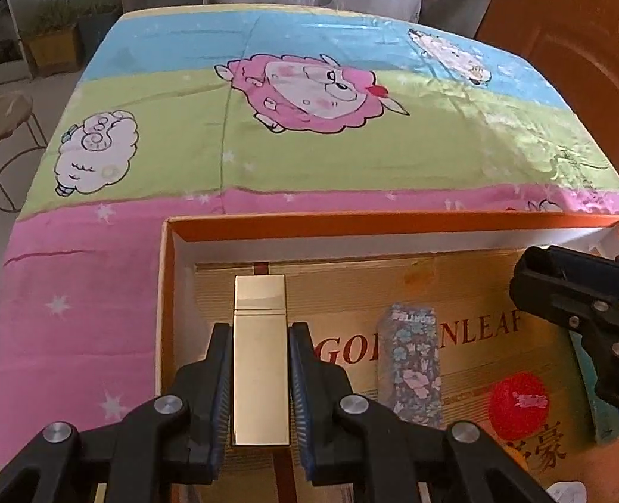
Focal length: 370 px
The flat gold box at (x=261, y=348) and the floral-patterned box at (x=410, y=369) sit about 54 mm from each other.
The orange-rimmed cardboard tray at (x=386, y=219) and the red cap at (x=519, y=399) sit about 98 mm from each other.
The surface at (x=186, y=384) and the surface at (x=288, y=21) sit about 345 mm from each other.
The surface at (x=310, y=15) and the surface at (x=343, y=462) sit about 390 mm from each other.
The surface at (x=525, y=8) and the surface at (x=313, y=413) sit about 938 mm from each other.
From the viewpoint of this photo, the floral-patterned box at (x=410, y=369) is 123 mm away.
